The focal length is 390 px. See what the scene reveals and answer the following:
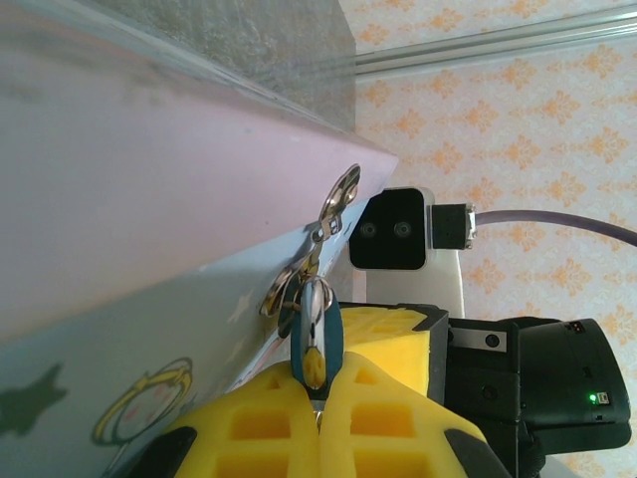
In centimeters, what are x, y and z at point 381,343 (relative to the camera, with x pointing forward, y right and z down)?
(12.3, 2.1, 3.2)

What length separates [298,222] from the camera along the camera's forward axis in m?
0.087

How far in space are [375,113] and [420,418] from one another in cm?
75.7

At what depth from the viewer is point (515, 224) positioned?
2.150ft

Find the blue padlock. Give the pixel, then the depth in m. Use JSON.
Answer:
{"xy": [328, 338], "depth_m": 0.088}

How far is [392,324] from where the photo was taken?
143mm

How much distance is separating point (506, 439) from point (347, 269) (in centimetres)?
49.6

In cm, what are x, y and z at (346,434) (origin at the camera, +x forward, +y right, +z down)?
(6.2, 0.5, 3.1)

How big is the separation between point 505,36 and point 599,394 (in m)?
0.664

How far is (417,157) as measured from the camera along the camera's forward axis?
28.53 inches

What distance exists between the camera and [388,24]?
67.3 centimetres

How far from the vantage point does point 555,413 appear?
21.1 centimetres

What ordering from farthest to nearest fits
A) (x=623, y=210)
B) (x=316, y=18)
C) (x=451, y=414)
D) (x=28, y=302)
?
(x=623, y=210), (x=316, y=18), (x=451, y=414), (x=28, y=302)

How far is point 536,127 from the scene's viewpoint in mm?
661

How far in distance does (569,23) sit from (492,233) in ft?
1.197

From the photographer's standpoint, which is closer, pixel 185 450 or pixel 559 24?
pixel 185 450

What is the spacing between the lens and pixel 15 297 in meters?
0.038

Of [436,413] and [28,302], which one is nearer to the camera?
[28,302]
